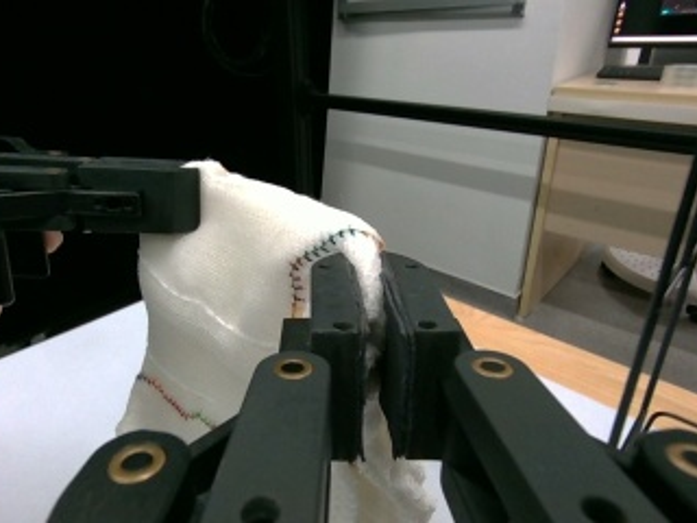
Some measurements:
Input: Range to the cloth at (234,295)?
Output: Approx. 5.5 inches
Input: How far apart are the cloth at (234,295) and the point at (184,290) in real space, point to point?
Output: Approx. 1.3 inches
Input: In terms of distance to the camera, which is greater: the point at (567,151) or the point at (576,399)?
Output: The point at (567,151)
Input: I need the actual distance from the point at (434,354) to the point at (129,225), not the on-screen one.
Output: Approx. 5.1 inches
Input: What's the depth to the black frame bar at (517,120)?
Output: Approx. 43.4 inches
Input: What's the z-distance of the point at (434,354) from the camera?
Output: Approx. 3.0 inches
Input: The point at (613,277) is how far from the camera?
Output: Approx. 73.3 inches
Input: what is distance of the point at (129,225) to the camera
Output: Approx. 6.4 inches
